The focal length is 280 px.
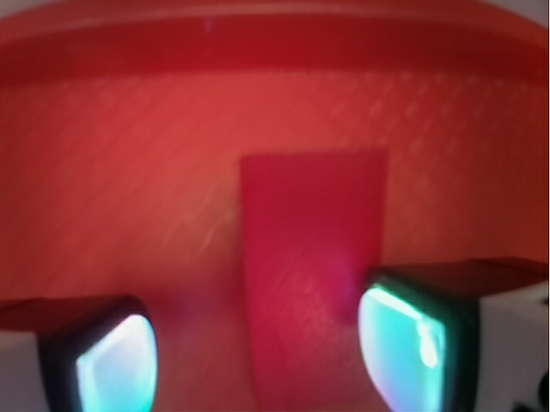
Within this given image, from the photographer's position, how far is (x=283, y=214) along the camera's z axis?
80 millimetres

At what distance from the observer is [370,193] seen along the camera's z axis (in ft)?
0.268

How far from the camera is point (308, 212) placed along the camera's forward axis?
8.0cm

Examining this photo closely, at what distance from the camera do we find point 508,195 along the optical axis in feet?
0.280

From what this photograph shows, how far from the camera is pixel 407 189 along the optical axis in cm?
8.2

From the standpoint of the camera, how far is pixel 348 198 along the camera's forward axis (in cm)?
8.1
